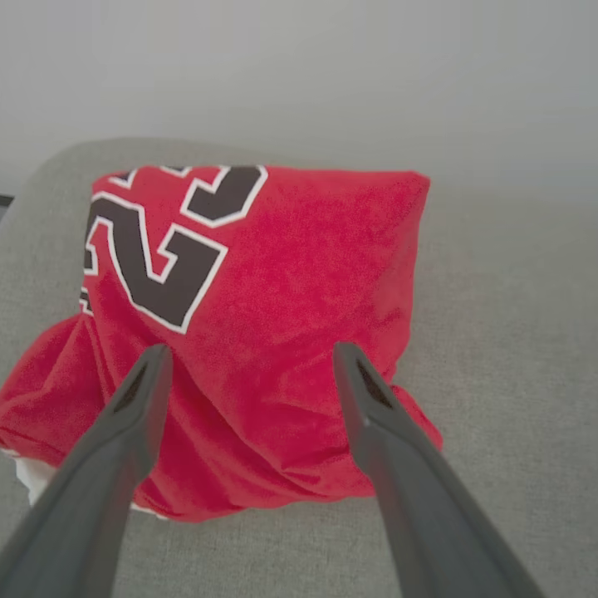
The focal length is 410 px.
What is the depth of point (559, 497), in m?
0.221
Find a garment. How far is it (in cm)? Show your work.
Pixel: (272, 276)
Endpoints: (179, 519), (225, 167)
Apparent size = sqrt((225 - 179)^2 + (519 - 167)^2) = 355 px
Real size: about 16.7 cm
Depth = focal length * real size / apparent size = 410 * 16.7 / 355 = 19.3 cm
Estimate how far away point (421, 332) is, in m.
0.263
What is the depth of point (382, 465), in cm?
7.5
